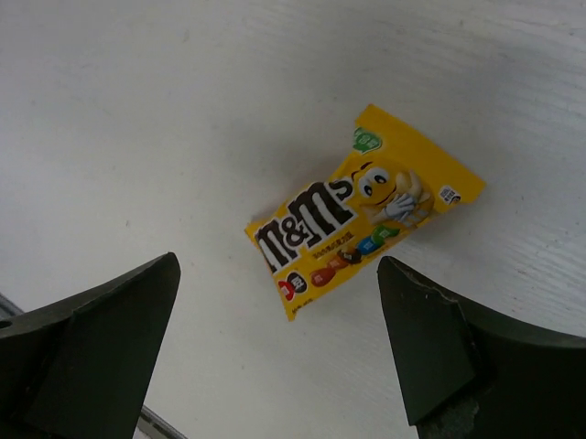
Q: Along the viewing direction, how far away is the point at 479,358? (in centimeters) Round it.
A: 7 cm or so.
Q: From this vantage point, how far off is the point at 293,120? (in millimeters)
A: 193 mm.
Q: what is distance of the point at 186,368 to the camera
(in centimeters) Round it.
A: I'd say 31 cm.
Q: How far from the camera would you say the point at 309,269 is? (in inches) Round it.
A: The depth is 7 in.
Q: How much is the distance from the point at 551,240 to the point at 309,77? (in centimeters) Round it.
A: ~14 cm
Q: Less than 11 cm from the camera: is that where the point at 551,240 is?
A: no
